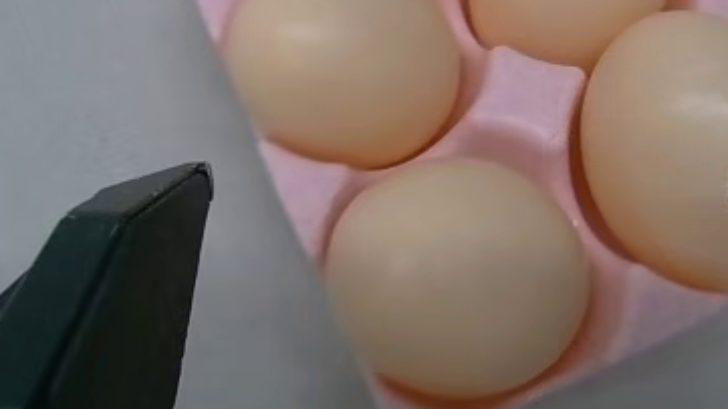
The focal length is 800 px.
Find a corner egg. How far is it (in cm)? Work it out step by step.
Pixel: (452, 277)
Edge pixels: (393, 173), (525, 385)
Size in the image = √((525 − 393)² + (385 − 173)²) = 250 px
True size ≈ 4.1 cm
Depth = focal length × true size ÷ size in the image = 800 × 4.1 ÷ 250 = 13.1 cm
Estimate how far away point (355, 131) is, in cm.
13.6
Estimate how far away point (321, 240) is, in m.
0.134
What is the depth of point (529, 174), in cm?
14.4
